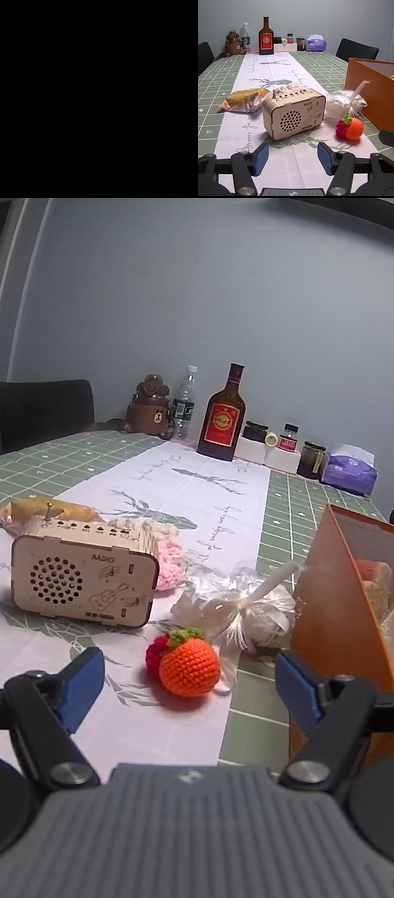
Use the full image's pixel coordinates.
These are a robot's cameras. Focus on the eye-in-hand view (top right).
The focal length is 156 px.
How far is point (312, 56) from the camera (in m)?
0.942
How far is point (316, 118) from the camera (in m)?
0.309
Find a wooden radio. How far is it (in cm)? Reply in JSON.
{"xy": [294, 113], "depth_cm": 27.1}
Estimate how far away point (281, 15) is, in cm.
99.8
